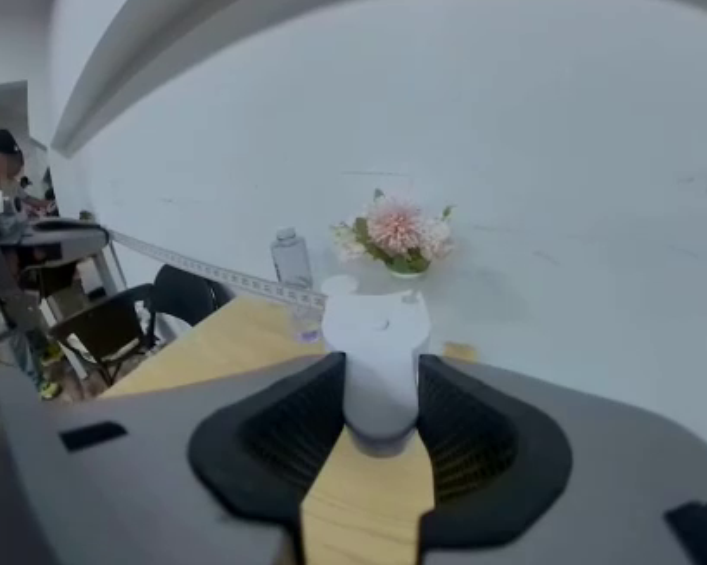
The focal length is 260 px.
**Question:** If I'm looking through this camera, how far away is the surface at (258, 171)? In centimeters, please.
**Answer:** about 49.3 cm

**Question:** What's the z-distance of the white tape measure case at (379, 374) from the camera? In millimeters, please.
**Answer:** about 114 mm

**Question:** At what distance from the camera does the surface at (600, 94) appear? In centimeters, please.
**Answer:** about 18.0 cm

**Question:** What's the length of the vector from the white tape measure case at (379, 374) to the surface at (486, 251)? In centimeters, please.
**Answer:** about 31.9 cm

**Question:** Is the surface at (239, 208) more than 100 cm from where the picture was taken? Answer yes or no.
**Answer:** no

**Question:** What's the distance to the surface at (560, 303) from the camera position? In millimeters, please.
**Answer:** about 336 mm

